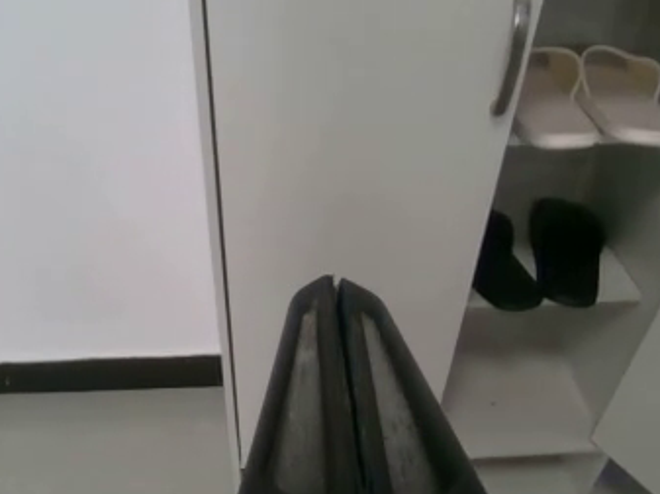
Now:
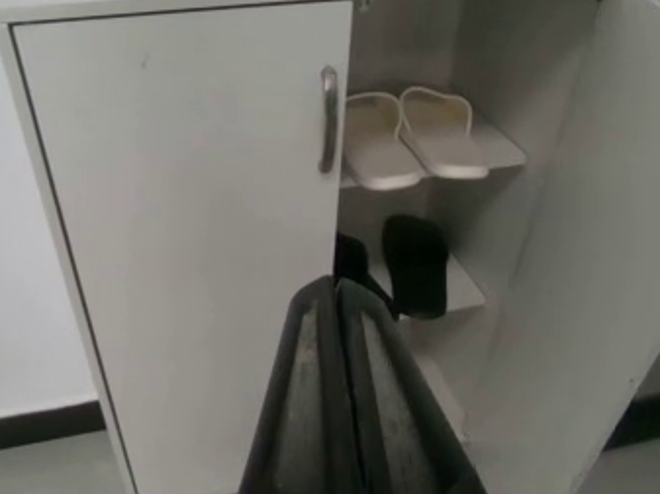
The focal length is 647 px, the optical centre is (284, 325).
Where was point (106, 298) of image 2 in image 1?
[247, 230]
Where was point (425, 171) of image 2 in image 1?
[603, 136]
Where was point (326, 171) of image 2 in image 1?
[498, 114]
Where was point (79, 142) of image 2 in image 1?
[249, 53]
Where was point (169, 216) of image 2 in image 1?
[325, 147]
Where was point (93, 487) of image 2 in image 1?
[194, 439]
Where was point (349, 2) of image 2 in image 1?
out of view
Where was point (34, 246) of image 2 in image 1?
[173, 187]
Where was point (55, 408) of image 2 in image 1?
[168, 357]
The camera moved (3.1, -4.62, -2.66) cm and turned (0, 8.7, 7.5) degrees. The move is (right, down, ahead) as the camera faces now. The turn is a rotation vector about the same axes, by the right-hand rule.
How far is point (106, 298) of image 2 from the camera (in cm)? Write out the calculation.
Match in image 1: (247, 230)
Lens distortion: small
Corrected for the turn = (247, 230) rotated by (0, -8.7, -7.5) degrees = (135, 240)
Disparity in y = 240 - 298 = -58 px
Pixels from centre = 240 - 325 = -85 px
Depth = (focal length * move down - pixels from centre * move ahead) / disparity = (647 * (-4.62) - (-85) * (-2.66)) / (-58) = (-2989.14 - 226.1) / (-58) = -3215.24 / (-58) = 55.4 cm
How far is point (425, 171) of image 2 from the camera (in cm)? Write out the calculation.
Match in image 1: (603, 136)
Lens distortion: small
Corrected for the turn = (603, 136) rotated by (0, -8.7, -7.5) degrees = (464, 115)
Disparity in y = 115 - 171 = -56 px
Pixels from centre = 115 - 325 = -210 px
Depth = (focal length * move down - pixels from centre * move ahead) / disparity = (647 * (-4.62) - (-210) * (-2.66)) / (-56) = (-2989.14 - 558.6) / (-56) = -3547.74 / (-56) = 63.4 cm
